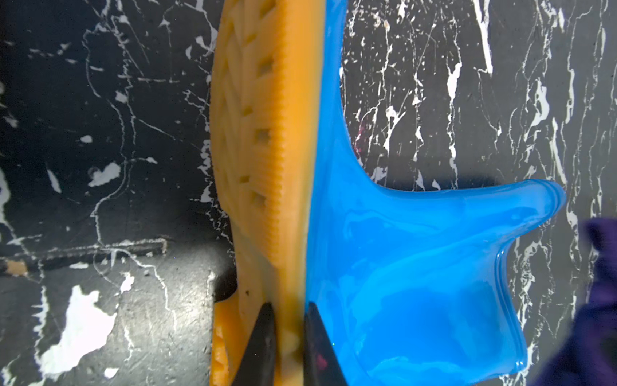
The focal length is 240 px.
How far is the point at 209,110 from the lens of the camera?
127 millimetres

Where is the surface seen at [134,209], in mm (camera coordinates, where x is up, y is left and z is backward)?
(-8, 89, -118)

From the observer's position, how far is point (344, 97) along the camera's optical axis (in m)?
0.161

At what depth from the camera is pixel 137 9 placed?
10.7cm

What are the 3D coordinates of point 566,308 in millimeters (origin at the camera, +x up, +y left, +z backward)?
(-127, -305, -326)

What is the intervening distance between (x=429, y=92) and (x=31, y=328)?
0.271 meters

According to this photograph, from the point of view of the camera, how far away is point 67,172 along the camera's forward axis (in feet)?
0.342

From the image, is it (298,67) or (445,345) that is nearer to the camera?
(298,67)

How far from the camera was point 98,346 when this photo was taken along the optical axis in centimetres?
12.0

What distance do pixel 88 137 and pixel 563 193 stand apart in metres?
0.421

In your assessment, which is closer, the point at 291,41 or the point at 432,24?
the point at 291,41

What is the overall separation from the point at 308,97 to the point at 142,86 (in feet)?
0.322

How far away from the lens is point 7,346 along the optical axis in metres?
0.104

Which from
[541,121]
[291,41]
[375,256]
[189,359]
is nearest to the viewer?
[291,41]

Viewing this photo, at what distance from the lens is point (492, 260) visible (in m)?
0.243

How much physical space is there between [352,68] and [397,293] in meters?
0.159

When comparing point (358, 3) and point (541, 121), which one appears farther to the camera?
point (541, 121)

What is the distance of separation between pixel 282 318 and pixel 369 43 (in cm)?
16.4

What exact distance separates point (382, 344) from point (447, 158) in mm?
147

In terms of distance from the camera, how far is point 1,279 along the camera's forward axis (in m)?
0.099

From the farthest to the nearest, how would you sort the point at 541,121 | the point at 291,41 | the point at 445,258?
the point at 541,121
the point at 445,258
the point at 291,41

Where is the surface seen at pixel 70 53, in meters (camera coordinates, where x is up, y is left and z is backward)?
(0.059, 0.107, -0.098)

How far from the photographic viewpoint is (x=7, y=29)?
0.088 meters
